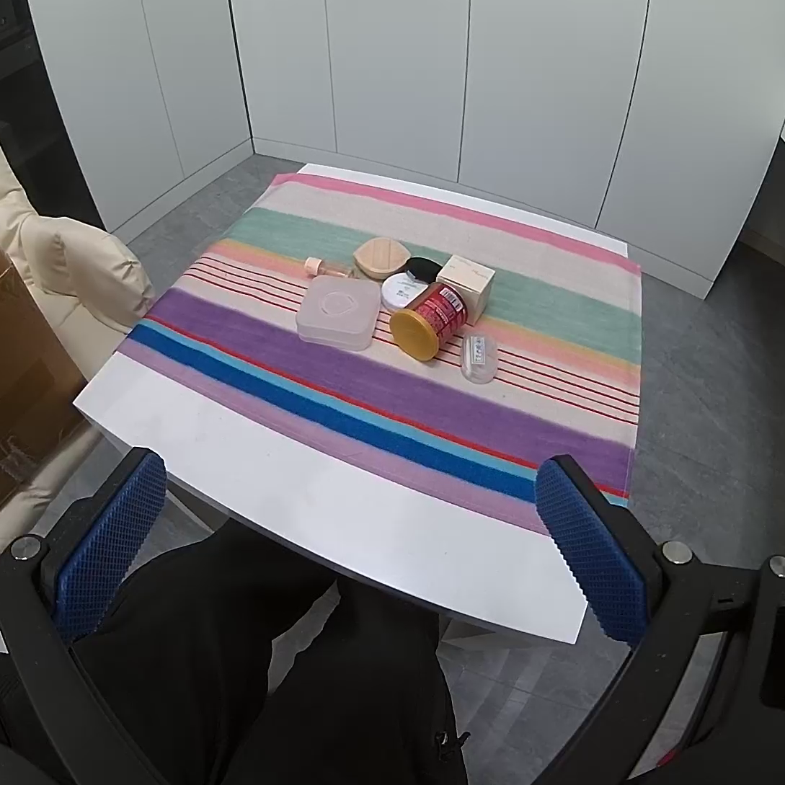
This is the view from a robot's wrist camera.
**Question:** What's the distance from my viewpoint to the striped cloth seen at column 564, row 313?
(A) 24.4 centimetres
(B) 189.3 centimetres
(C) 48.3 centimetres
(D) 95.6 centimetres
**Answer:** (C)

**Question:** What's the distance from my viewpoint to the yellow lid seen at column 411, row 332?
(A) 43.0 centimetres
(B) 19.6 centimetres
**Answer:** (A)

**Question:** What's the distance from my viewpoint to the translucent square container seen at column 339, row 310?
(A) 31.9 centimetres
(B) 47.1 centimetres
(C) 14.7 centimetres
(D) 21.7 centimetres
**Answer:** (B)

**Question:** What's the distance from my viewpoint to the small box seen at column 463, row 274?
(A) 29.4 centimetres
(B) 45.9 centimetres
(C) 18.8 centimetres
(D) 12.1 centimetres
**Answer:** (B)

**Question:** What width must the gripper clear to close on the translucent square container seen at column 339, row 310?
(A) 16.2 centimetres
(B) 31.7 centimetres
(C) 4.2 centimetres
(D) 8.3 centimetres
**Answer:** (D)

